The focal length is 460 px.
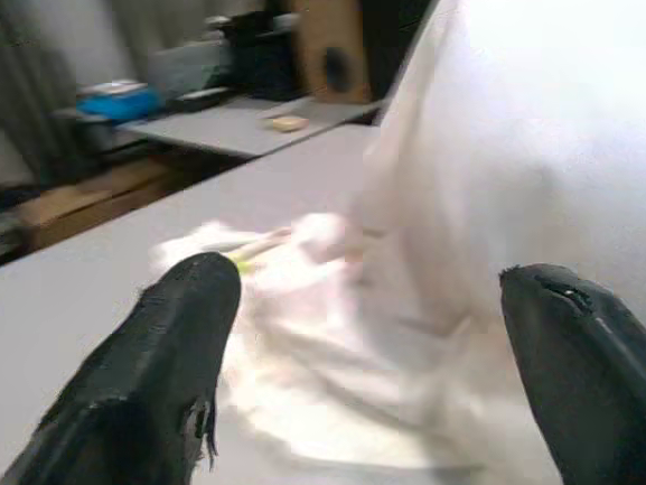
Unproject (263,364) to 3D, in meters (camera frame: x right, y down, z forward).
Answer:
(-0.045, 0.093, 0.346)

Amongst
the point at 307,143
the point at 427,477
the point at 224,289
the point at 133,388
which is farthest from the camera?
the point at 307,143

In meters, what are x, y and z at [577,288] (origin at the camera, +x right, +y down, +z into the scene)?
(0.043, 0.008, 0.077)

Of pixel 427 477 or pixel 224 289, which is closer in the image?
pixel 224 289

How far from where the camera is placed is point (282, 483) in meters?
0.274

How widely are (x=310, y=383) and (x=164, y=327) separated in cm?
26.7

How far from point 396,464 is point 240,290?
0.205 m

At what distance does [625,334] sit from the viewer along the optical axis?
0.066 metres

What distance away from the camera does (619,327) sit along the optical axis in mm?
68

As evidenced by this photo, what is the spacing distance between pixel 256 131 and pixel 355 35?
0.926ft

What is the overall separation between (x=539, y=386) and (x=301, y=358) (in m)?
0.262

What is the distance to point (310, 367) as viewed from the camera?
325 mm

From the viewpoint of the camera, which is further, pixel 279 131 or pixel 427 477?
pixel 279 131

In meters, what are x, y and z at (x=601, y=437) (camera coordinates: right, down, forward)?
(0.041, 0.029, 0.067)

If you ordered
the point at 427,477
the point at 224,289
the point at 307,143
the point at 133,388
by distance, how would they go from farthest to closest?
the point at 307,143 > the point at 427,477 > the point at 224,289 > the point at 133,388

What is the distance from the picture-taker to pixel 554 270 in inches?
3.46

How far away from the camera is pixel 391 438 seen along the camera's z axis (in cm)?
27.2

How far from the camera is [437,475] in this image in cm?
25.1

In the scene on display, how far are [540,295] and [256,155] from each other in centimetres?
81.0

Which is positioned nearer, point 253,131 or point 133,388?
point 133,388

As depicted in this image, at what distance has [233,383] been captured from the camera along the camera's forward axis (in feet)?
1.124

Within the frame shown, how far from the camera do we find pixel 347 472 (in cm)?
26.8
